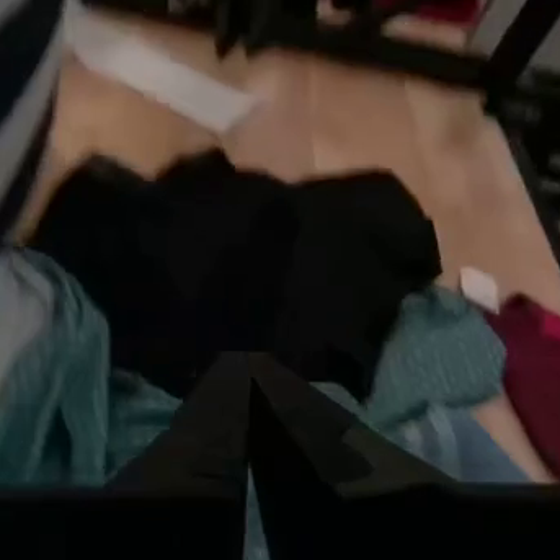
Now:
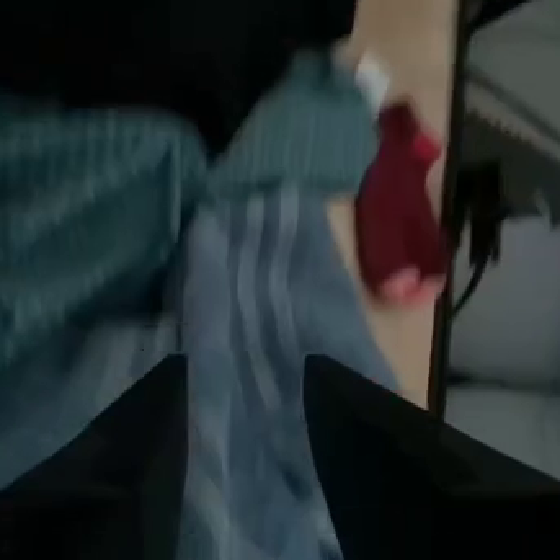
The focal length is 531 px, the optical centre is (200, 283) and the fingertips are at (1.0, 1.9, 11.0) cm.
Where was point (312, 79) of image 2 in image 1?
[423, 310]
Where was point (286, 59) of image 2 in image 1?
[395, 309]
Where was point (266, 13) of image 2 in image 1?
[367, 283]
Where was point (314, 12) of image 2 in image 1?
[401, 268]
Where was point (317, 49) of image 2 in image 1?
[419, 291]
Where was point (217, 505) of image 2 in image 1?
out of view
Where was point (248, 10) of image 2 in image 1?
[353, 286]
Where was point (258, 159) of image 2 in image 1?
[400, 392]
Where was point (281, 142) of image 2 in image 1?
[415, 373]
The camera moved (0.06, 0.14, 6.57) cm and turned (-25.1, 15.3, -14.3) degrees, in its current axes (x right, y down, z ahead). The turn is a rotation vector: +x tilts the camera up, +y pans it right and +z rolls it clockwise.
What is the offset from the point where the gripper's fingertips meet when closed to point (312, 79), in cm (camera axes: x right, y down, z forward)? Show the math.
In image 1: (423, 310)
Lens distortion: small, but there's too little parallax to triangulate reliably
Depth ≈ 28.0 cm
Right of the camera = (x - centre x) · depth / focal length = (312 - 200) · 28.0 / 531 = 5.9 cm
Down from the camera = (y - centre y) · depth / focal length = (79 - 283) · 28.0 / 531 = -10.8 cm
From the fingertips = (right, down, depth) - fingertips = (5.9, -10.8, 28.0) - (1.0, 1.9, 11.0) = (4.9, -12.7, 17.0) cm
Would closing now pinch that exact spot? no
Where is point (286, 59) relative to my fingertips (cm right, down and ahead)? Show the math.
In image 1: (395, 309)
Lens distortion: small
Corrected for the turn = (395, 309) rotated by (25.1, -15.3, 14.3) degrees = (269, 104)
Parallax in y = 104 - 59 = 45 px
Pixels from centre = 104 - 283 = -179 px
Depth = (focal length · move down - pixels from centre · move ahead) / parallax = (531 · 0.14 - (-179) · 6.57) / 45 = (74.34 - (-1176.03)) / 45 = 1250.37 / 45 = 27.8 cm
Right of the camera = (x - centre x) · depth / focal length = (286 - 200) · 27.8 / 531 = 4.5 cm
Down from the camera = (y - centre y) · depth / focal length = (59 - 283) · 27.8 / 531 = -11.7 cm
From the fingertips = (right, down, depth) - fingertips = (4.5, -11.7, 27.8) - (1.0, 1.9, 11.0) = (3.5, -13.6, 16.8) cm
Would closing now pinch that exact spot? no
